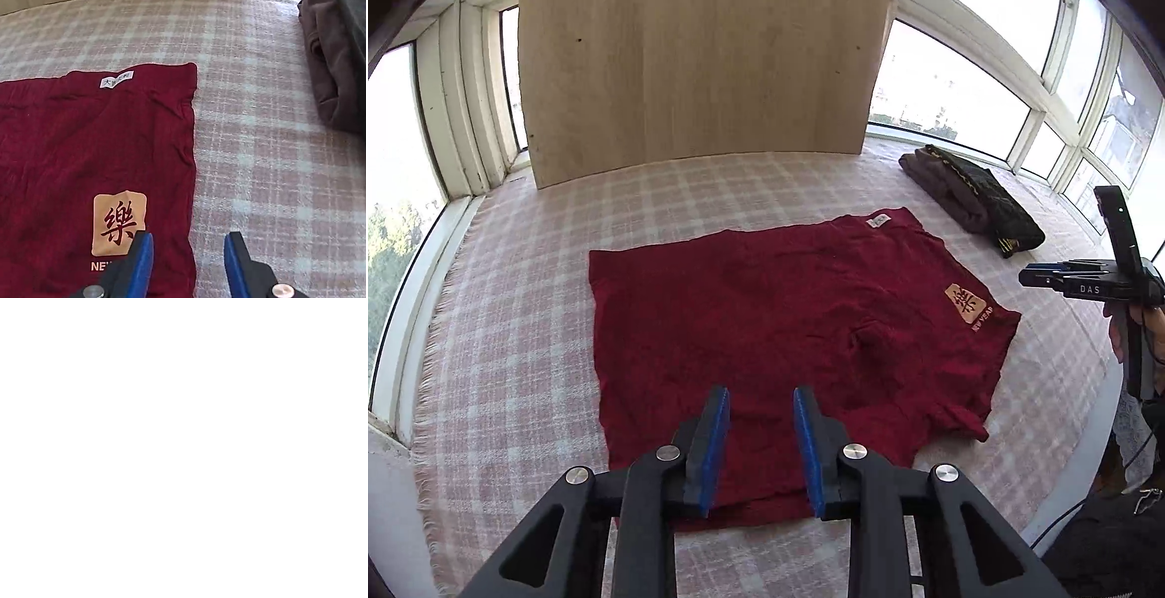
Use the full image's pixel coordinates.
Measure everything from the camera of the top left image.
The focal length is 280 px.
Question: Out of pixel (x=104, y=291) and pixel (x=325, y=54), which is closer in?
Answer: Pixel (x=104, y=291).

Question: Where along the depth axis is pixel (x=40, y=44), counting from the camera?
Answer: 13 inches.

Question: i need the depth for pixel (x=78, y=196)
Answer: 8 inches.

Question: Is pixel (x=140, y=169) more distant from the camera than 5 inches? True or false?
Answer: True.

